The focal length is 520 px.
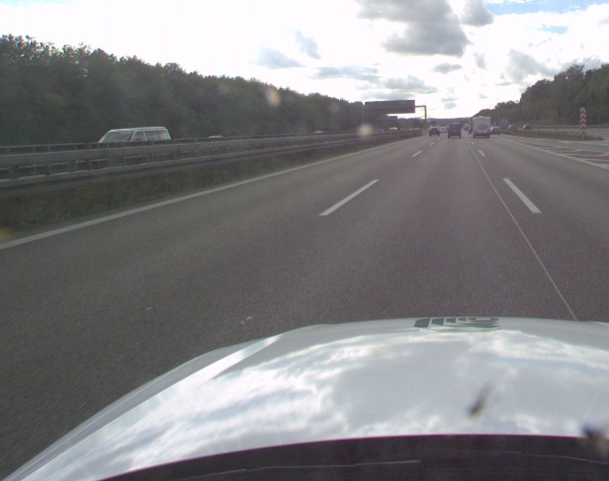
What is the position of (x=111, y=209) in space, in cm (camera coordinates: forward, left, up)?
(1169, 358, 71)

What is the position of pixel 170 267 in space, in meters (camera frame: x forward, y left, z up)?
(6.55, 1.37, -0.24)

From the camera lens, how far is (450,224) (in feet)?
25.7

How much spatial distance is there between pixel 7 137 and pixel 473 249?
85.1 meters

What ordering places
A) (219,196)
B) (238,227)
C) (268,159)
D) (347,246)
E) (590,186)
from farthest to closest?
(268,159) > (219,196) > (590,186) > (238,227) > (347,246)

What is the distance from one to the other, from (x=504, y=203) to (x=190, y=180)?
363 inches

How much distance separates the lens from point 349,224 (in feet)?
27.4

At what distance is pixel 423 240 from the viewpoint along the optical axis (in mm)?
6945

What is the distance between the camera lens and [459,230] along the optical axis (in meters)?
7.32

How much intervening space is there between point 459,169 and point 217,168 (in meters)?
8.29

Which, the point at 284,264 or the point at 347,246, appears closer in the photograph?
the point at 284,264

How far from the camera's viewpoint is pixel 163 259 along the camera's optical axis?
23.4 ft

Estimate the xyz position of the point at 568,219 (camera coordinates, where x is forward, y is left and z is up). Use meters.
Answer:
(7.46, -4.09, 0.20)

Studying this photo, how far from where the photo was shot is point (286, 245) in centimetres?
722

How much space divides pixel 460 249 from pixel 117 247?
15.0 ft

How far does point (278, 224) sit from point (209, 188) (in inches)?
252

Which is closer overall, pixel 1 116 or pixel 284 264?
pixel 284 264

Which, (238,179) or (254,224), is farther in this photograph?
(238,179)

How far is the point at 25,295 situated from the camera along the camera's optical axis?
239 inches

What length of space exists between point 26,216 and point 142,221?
1.94 m

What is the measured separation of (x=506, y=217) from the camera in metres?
7.99

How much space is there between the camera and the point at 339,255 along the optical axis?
6.47m

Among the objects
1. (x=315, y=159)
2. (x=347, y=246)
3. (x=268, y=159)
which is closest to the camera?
(x=347, y=246)
